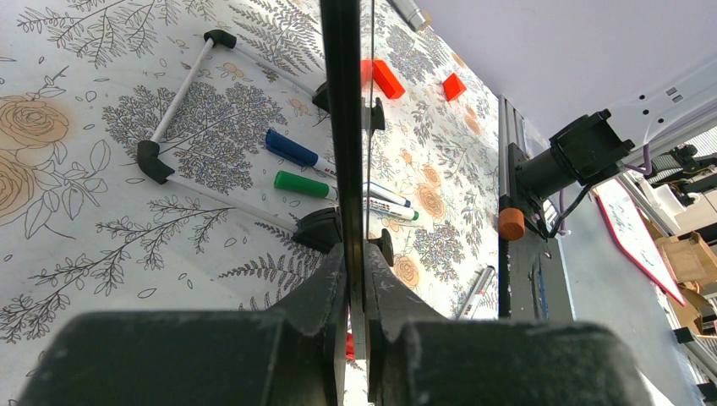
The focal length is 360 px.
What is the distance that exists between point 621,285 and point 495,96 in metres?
0.452

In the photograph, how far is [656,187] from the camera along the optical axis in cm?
135.3

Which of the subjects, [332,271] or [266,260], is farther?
[266,260]

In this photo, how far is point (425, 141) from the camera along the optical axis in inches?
17.40

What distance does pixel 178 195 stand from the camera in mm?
204

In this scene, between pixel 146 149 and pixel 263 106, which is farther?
pixel 263 106

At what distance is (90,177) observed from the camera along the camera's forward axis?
0.589 ft

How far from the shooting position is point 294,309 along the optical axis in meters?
0.081

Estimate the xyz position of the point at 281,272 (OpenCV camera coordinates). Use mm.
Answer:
(-48, 40, 222)

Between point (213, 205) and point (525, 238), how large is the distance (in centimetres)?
40.2

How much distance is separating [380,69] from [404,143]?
0.100 metres

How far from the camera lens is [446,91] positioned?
0.574 meters

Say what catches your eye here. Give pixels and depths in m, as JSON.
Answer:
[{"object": "green marker", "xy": [305, 185], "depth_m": 0.263}, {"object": "blue marker", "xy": [291, 151], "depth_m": 0.270}]

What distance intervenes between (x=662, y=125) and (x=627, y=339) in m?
0.312

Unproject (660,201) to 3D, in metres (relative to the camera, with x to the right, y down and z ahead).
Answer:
(1.084, -0.019, 1.296)

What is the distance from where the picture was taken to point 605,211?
829 millimetres

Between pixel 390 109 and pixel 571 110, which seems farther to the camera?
pixel 571 110

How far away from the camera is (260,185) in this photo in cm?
24.6
